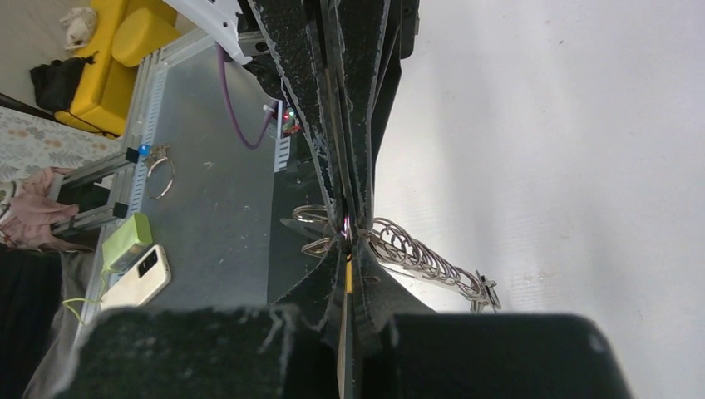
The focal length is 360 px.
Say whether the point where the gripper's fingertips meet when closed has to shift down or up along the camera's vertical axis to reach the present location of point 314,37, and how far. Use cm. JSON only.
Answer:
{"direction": "up", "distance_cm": 6.7}

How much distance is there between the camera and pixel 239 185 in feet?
1.915

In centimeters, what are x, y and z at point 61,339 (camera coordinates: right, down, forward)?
(-63.6, 29.9, 77.6)

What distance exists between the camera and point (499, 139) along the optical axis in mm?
405

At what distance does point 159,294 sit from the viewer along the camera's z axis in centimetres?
59.2

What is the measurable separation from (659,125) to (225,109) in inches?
24.86

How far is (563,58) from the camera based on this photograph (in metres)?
0.399

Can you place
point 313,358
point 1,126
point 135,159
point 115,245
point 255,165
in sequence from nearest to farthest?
point 313,358 → point 255,165 → point 115,245 → point 135,159 → point 1,126

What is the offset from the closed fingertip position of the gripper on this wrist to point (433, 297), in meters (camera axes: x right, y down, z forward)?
(0.088, 0.084, 0.235)

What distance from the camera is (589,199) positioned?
344 mm

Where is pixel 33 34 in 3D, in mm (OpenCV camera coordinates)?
(-1906, -1004, 2126)

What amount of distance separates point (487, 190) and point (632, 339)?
0.595 ft

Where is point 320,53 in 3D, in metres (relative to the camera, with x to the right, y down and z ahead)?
(-0.010, -0.045, 0.108)

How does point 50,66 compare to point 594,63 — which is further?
point 50,66

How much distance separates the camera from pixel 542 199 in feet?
1.193

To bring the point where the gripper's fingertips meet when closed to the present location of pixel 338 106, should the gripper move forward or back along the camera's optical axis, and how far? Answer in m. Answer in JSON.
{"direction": "back", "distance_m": 0.037}

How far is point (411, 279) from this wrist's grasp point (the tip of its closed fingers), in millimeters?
269

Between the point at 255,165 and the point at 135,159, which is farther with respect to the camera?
the point at 135,159

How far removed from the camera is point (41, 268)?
868 millimetres

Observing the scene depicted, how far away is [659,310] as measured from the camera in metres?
0.295

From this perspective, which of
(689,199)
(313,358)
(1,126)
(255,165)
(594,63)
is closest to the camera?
(313,358)

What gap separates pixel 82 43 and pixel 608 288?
2.944 metres

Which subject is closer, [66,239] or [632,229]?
[632,229]

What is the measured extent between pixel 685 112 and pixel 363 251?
1.255 ft

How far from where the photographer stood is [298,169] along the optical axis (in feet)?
1.746

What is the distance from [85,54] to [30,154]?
27.77 inches

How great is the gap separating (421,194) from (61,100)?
246.4 cm
